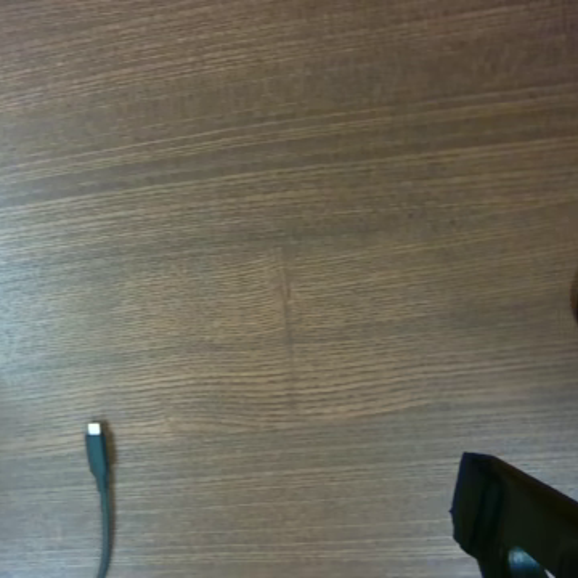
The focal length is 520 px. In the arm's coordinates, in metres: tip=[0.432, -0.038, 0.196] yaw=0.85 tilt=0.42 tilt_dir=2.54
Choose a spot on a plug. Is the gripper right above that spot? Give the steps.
Plug: at (97, 434)
Spot straight below the gripper: (238, 344)
Offset right in the picture: about -0.083 m
Offset up in the picture: about -0.054 m
Picture right, in the arm's axes = (cos(yaw), sin(yaw)) = (cos(0.85), sin(0.85)) = (0.660, 0.751)
Picture up, in the arm's axes = (-sin(yaw), cos(yaw)) = (-0.751, 0.660)
Move = offset right * picture right + offset up * picture up = -0.083 * (0.660, 0.751) + (-0.054) * (-0.751, 0.660) = (-0.014, -0.098) m
Target = tip + move = (0.432, -0.038) + (-0.014, -0.098) = (0.418, -0.136) m
Length of the move = sqrt((-0.014)^2 + (-0.098)^2) = 0.099 m
Lined up (within 0.02 m)? 0.099 >= 0.02, so no
